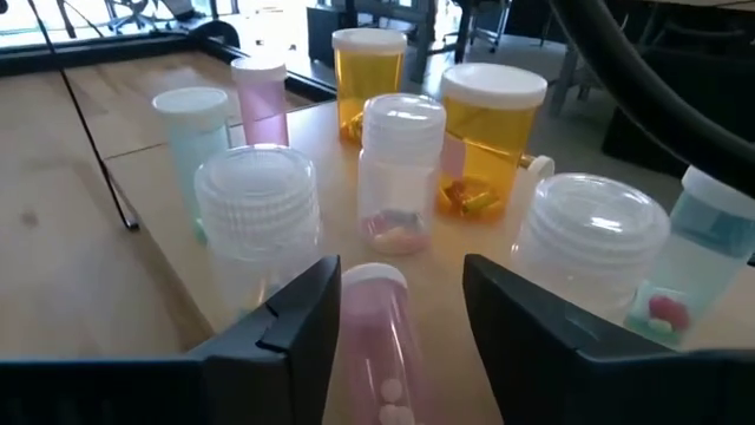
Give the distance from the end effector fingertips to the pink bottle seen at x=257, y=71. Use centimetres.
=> About 13.6 cm.
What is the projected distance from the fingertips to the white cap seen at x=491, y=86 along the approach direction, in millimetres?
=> About 71 mm.
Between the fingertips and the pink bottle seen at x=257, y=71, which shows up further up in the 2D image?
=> The pink bottle seen at x=257, y=71.
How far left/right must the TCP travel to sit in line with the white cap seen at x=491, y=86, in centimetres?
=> Right 3.6 cm.
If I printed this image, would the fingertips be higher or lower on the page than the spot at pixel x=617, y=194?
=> Lower.
